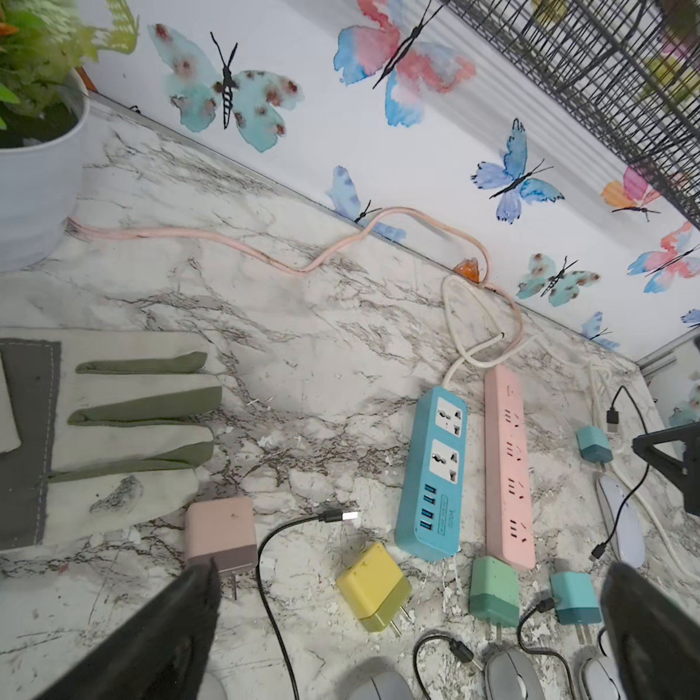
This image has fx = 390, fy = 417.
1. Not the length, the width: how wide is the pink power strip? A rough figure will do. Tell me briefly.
Just about 2 inches.
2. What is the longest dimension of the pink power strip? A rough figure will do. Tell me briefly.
I make the pink power strip about 9 inches.
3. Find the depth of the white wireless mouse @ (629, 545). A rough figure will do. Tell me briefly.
Depth: 20 inches.
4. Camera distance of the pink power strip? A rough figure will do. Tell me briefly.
Estimated at 18 inches.
